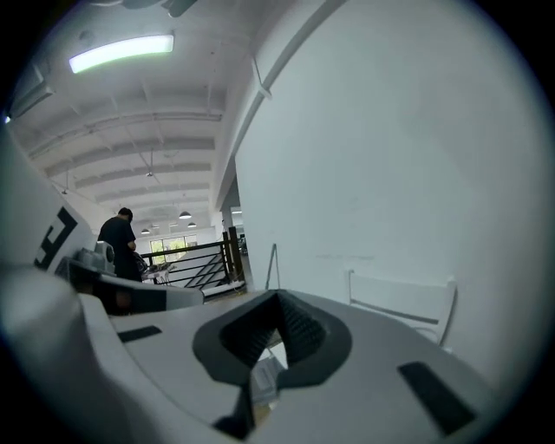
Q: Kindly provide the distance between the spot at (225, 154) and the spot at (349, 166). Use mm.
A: 1914
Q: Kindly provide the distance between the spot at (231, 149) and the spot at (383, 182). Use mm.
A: 1648
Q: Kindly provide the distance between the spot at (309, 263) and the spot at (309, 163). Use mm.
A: 474
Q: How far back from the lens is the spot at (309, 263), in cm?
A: 62.4
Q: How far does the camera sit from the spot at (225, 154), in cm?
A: 177.2
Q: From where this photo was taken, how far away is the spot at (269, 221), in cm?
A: 94.0
